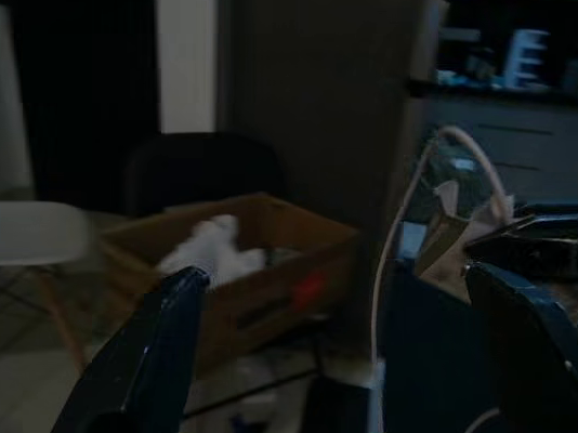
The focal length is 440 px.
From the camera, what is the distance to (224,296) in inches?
29.29

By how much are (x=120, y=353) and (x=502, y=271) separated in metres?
0.085

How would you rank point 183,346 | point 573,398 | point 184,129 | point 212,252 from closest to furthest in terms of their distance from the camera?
point 573,398 → point 183,346 → point 212,252 → point 184,129

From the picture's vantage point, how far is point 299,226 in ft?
3.356

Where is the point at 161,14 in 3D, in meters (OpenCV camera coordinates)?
(-0.293, -0.469, 1.030)

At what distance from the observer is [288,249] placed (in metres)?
1.060

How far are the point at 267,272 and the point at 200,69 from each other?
20.71 inches

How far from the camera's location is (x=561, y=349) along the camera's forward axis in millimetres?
73

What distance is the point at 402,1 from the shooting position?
962 mm

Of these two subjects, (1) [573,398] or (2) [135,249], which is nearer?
(1) [573,398]

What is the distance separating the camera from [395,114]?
1.048m

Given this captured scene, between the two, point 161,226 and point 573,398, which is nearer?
point 573,398

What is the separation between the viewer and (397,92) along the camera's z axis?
3.382 ft

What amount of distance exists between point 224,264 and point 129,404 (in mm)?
729

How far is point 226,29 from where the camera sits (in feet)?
3.453

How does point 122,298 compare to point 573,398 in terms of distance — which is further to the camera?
point 122,298

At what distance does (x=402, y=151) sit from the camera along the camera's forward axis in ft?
3.508

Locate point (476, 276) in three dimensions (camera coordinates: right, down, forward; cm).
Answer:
(4.5, 1.4, 10.4)

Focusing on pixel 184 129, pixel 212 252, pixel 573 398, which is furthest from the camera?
pixel 184 129

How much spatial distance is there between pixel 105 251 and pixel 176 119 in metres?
0.387

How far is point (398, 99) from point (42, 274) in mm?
971

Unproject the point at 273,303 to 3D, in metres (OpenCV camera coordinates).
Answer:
(-0.028, 0.162, 0.829)

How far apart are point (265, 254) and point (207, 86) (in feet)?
1.380
